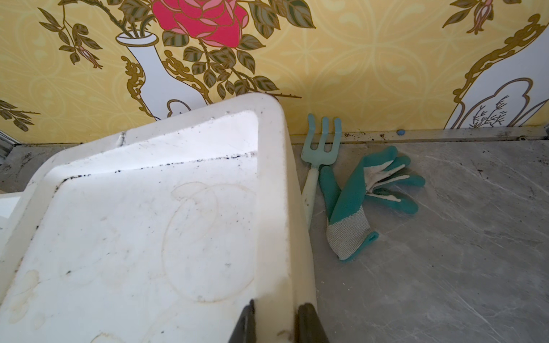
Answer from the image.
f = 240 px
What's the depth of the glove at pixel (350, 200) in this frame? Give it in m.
Approximately 0.35 m.
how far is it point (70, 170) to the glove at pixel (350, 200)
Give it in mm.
Just about 322 mm.
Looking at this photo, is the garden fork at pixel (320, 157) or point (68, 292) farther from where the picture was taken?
The garden fork at pixel (320, 157) lies farther out.
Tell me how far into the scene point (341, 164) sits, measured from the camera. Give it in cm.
Point (341, 164) sits about 43 cm away.
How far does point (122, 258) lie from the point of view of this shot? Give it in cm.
16 cm from the camera.
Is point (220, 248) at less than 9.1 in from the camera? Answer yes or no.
Yes
